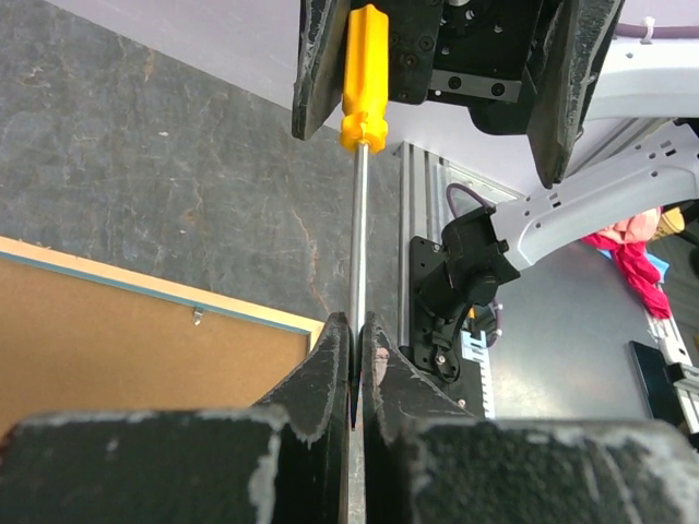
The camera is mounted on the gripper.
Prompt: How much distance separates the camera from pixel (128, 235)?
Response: 48.0 cm.

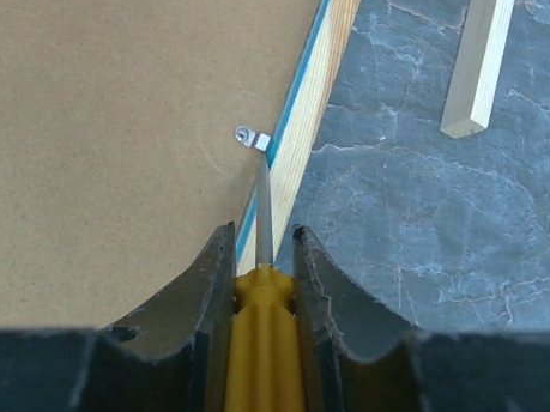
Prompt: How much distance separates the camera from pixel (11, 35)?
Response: 18.6 cm.

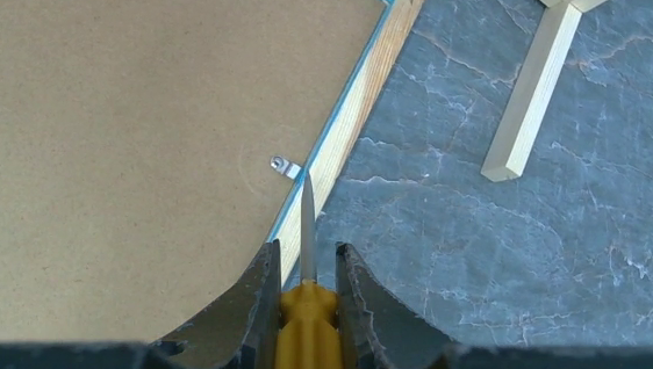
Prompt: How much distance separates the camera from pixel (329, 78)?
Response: 26.8 cm.

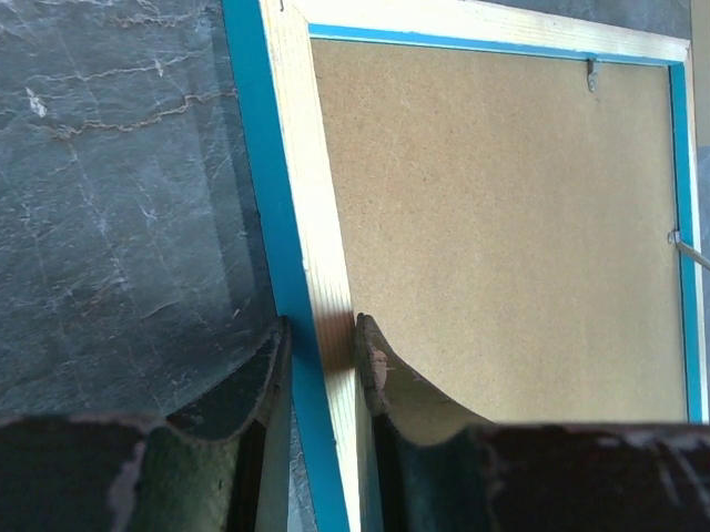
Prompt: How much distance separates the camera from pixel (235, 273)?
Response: 14.1 cm.

